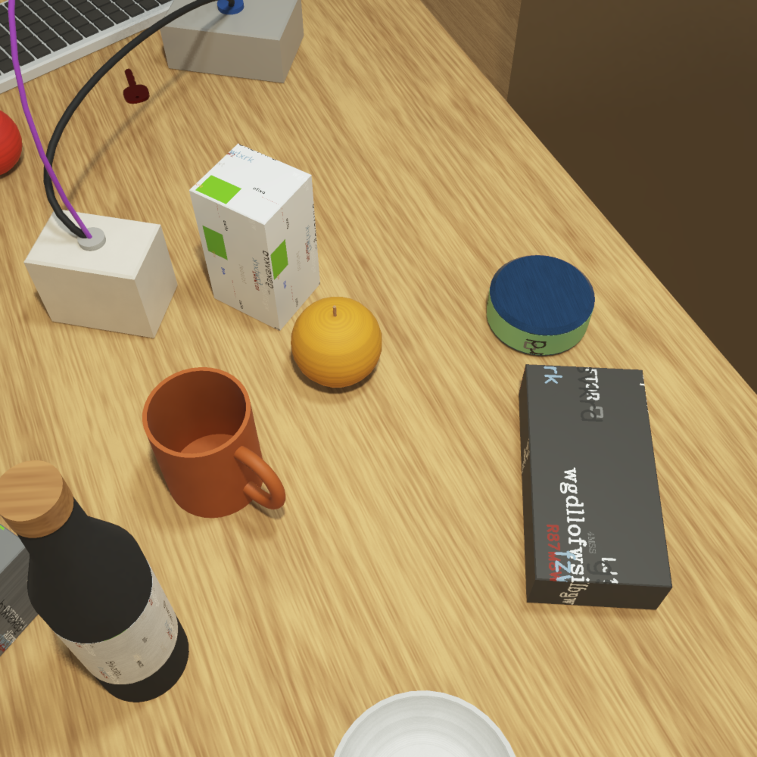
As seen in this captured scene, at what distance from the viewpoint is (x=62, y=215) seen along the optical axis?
0.669 meters

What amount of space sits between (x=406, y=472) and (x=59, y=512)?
0.311 meters

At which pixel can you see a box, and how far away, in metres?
(258, 235), 0.641 metres

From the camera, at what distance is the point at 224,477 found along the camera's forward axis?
1.937 feet

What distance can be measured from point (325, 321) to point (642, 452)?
9.68 inches

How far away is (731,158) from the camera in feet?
3.652

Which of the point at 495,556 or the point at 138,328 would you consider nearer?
the point at 495,556

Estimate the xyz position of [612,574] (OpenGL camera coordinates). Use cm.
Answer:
(15.0, -12.6, -56.4)

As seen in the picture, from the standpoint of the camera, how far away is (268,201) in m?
0.640

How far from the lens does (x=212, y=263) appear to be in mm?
707

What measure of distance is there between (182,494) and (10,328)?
0.242m

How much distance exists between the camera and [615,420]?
2.068 feet

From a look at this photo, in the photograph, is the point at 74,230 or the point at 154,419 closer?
the point at 154,419

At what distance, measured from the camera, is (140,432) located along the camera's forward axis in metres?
0.673

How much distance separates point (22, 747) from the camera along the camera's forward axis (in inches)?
21.36

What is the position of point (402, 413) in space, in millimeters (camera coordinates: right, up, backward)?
(19, -27, -683)

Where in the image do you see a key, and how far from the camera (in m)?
(135,90), 0.905 m

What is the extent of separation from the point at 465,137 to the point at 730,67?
0.413 meters

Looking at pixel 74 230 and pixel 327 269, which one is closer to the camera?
pixel 74 230
